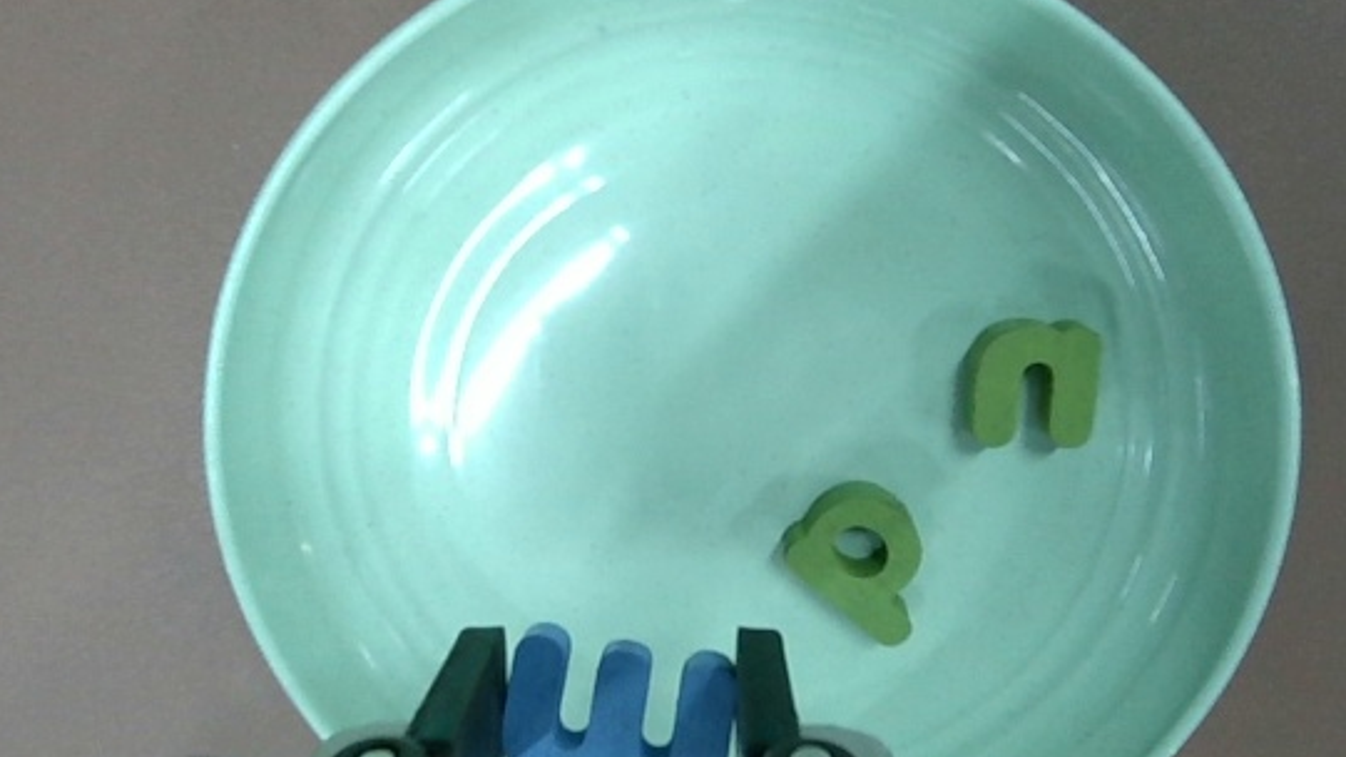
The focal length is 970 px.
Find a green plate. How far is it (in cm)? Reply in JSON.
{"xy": [371, 242], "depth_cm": 18.8}
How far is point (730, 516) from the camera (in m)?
0.203
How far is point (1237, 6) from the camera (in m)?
0.177
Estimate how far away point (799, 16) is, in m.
0.170
